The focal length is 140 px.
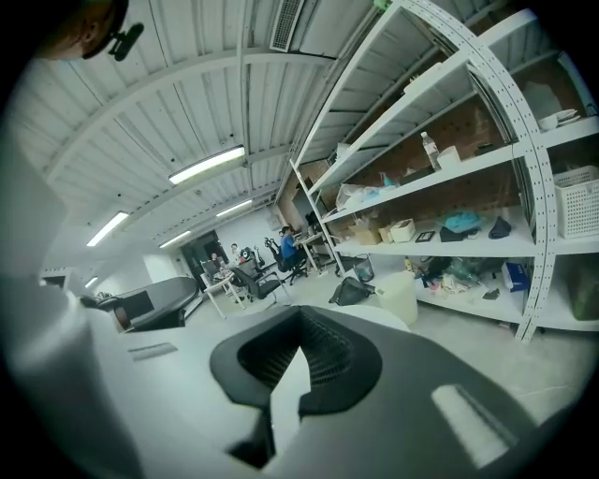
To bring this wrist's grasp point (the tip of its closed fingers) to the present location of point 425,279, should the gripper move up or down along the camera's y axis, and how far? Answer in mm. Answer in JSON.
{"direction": "down", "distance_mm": 292}

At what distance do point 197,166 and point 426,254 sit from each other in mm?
2572

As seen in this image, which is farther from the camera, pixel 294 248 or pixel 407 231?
pixel 294 248

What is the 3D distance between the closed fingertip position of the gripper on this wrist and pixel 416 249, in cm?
104.4

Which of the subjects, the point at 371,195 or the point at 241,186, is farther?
the point at 241,186

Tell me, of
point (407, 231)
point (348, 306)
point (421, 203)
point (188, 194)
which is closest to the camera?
point (348, 306)

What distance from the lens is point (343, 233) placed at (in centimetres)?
258.1

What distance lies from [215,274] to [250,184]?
2596 mm

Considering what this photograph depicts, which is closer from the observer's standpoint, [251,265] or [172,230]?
[251,265]

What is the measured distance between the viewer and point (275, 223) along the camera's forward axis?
4.911 m

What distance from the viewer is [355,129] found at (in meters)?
1.303

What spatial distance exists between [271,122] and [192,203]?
2.739 metres

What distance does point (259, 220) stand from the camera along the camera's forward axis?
479.6cm

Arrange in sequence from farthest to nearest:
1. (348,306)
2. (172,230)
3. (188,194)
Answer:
(172,230), (188,194), (348,306)

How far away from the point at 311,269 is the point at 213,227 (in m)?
3.623

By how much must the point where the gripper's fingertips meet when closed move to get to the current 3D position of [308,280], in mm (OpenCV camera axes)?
(139, 789, 2639)

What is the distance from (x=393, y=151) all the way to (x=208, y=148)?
8.340 ft

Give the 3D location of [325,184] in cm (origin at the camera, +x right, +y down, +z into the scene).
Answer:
(28.6, -64.9, 165.2)

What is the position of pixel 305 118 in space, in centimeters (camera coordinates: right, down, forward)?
(5.9, -182.7, 178.1)

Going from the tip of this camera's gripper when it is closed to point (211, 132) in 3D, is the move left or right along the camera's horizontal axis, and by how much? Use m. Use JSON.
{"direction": "left", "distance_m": 1.274}

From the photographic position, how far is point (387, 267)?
148.0 centimetres

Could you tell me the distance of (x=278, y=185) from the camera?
4508 millimetres

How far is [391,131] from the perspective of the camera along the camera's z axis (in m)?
0.810

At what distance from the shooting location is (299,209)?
114.24 inches

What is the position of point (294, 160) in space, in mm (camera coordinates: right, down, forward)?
(-162, -1704, 2877)

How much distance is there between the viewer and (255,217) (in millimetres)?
4777

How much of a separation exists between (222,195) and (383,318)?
4.225 metres
